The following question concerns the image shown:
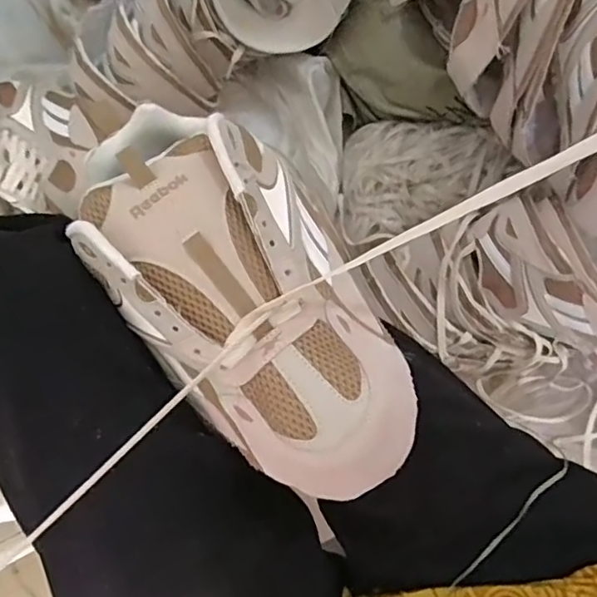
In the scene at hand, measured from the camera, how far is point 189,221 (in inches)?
11.65

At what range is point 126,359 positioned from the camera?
0.311 metres

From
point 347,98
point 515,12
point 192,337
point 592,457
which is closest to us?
point 192,337

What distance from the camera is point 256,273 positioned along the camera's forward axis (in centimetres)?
29.9

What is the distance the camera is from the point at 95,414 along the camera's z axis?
287 mm

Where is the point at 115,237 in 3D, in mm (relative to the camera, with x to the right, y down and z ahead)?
(-96, -32, 297)

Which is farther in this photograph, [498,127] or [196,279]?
[498,127]

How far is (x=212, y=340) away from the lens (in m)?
0.293

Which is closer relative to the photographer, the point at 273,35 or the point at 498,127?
the point at 498,127

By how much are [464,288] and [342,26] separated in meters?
0.367

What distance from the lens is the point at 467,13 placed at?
53.3 cm

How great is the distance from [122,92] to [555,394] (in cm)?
62.3

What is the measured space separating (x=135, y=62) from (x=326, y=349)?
1.661 ft

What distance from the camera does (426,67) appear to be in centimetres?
65.4

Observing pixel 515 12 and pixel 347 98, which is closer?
pixel 515 12

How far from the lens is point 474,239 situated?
1.896 feet

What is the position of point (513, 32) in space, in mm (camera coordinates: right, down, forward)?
(196, -243, 516)

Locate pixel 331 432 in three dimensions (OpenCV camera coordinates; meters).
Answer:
(0.016, 0.064, 0.272)

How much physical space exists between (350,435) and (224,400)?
72mm

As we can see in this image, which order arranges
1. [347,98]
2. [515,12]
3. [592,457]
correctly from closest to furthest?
[515,12], [592,457], [347,98]

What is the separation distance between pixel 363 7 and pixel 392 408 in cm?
56.5

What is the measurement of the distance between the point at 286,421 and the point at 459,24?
0.444m

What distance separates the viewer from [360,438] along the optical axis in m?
0.274
